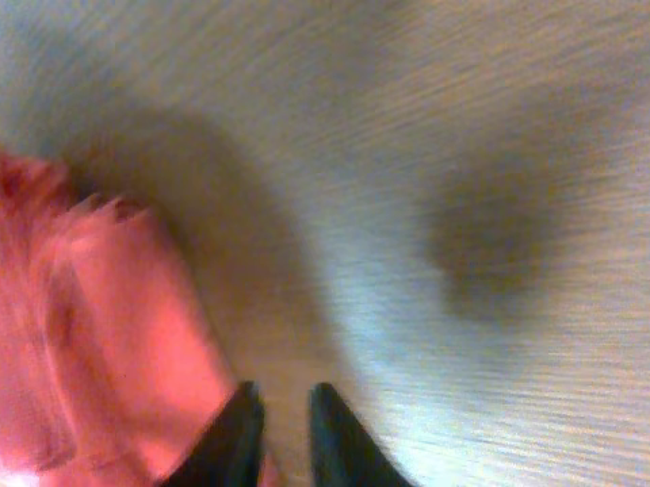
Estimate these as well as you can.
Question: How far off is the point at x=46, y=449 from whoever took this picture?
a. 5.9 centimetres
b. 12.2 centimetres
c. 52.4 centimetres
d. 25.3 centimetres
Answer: b

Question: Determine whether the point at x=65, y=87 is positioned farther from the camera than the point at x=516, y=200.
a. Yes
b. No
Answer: a

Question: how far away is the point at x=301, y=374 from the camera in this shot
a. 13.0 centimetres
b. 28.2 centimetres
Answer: a

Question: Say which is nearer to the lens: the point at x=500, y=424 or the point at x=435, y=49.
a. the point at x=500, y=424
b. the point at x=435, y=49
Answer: b

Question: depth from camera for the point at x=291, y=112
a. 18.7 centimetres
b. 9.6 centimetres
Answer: b

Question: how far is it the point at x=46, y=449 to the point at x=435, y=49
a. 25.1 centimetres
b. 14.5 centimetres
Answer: b

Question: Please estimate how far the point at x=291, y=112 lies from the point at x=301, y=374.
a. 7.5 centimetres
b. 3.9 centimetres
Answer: a

